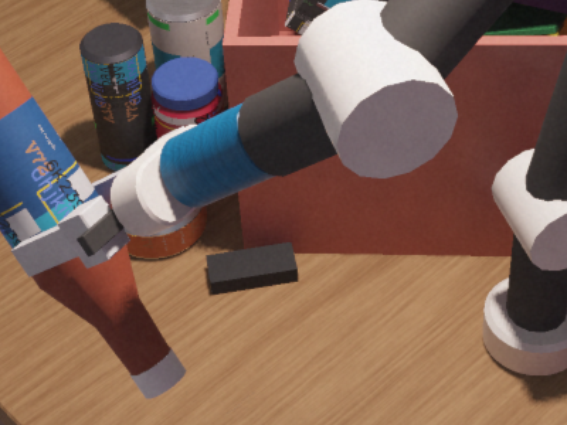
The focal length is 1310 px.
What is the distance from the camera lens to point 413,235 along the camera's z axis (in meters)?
1.056

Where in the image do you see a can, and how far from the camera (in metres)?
[118,92], 1.083 metres

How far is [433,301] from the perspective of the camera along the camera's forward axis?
103.8 cm

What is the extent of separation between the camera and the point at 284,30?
1.280 m

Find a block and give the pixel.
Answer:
[251,268]

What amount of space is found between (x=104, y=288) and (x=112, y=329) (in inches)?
1.14

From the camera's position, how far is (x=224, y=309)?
3.420ft

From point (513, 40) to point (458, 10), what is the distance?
324 millimetres

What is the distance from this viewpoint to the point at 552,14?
104.8 centimetres

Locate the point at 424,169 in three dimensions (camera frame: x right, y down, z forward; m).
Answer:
(0.108, -0.033, 1.001)

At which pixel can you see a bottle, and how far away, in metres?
(37, 197), 0.744 metres

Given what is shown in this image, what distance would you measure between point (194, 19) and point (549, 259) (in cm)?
39.2

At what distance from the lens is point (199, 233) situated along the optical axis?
3.569 feet

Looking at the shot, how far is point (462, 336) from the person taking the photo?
1012 millimetres

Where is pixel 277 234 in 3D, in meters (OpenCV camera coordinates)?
(-0.005, 0.018, 1.065)

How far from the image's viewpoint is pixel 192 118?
1.076m
